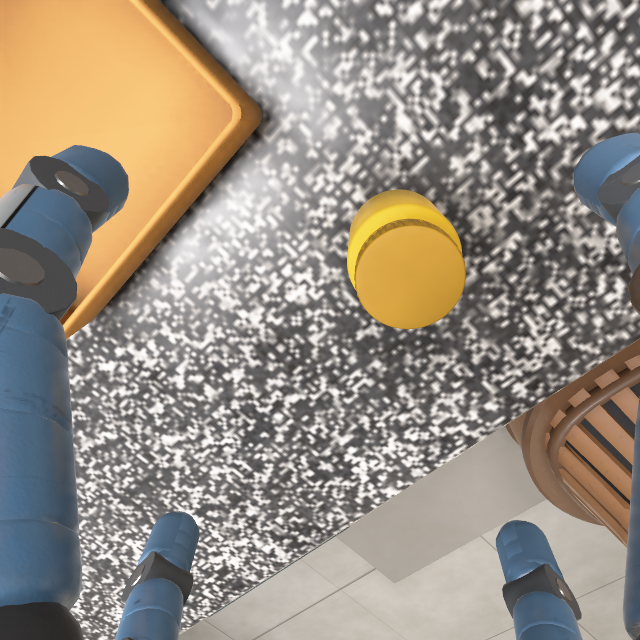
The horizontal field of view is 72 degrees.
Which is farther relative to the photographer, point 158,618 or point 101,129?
point 101,129

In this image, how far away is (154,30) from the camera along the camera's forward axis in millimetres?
247

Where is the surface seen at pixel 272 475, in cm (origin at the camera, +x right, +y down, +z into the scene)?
(-4.1, 13.3, 37.7)

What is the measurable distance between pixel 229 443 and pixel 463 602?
1.820m

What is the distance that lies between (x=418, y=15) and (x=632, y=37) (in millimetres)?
114

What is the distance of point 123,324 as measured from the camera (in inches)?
12.97

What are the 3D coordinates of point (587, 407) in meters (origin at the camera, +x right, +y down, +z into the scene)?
(0.594, 0.194, 0.980)

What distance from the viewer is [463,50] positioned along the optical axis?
243 mm

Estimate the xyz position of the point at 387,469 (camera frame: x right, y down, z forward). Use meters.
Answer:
(0.056, 0.123, 0.364)

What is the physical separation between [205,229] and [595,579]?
6.577 feet

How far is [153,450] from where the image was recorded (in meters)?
0.376

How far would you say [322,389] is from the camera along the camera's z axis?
1.109 ft

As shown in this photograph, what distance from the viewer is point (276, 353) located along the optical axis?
32.9cm

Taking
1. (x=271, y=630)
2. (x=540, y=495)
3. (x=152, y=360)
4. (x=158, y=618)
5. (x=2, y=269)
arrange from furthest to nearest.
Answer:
(x=271, y=630)
(x=540, y=495)
(x=152, y=360)
(x=158, y=618)
(x=2, y=269)

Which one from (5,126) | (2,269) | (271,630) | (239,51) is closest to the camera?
(2,269)

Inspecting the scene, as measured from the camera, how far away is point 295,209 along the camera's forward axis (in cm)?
28.5

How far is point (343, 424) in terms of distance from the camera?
1.146 ft

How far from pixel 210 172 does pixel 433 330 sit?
179 mm

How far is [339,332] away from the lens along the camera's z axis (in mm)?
317

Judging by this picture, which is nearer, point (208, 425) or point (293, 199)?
point (293, 199)

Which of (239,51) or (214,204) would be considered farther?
(214,204)

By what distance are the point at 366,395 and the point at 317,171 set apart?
0.547ft

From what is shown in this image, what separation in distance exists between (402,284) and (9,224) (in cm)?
15.5
